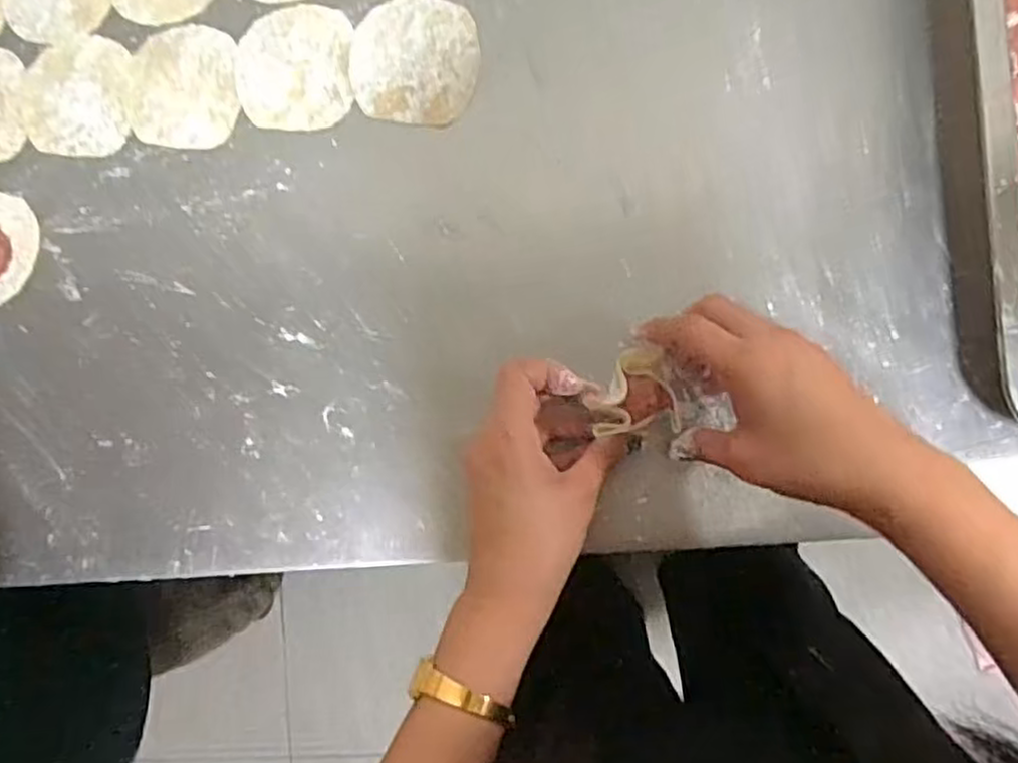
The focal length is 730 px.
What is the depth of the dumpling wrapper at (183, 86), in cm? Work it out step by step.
Opposite edges: (183, 25), (183, 150)
True size ≈ 8.0 cm
Size in pixels = 150 - 25 = 125 px
Depth = focal length · true size / size in pixels = 730 · 8.0 / 125 = 46.7 cm
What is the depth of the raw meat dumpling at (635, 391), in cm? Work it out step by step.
Opposite edges: (631, 346), (630, 434)
True size ≈ 4.9 cm
Size in pixels = √((631 - 630)² + (434 - 346)²) = 88 px
Depth = focal length · true size / size in pixels = 730 · 4.9 / 88 = 40.6 cm
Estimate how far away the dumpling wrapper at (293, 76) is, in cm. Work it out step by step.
Opposite edges: (299, 4), (300, 132)
True size ≈ 8.1 cm
Size in pixels = √((300 - 299)² + (132 - 4)²) = 128 px
Depth = focal length · true size / size in pixels = 730 · 8.1 / 128 = 46.2 cm
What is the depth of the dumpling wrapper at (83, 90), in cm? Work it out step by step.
Opposite edges: (89, 37), (88, 157)
True size ≈ 7.9 cm
Size in pixels = √((89 - 88)² + (157 - 37)²) = 120 px
Depth = focal length · true size / size in pixels = 730 · 7.9 / 120 = 48.1 cm
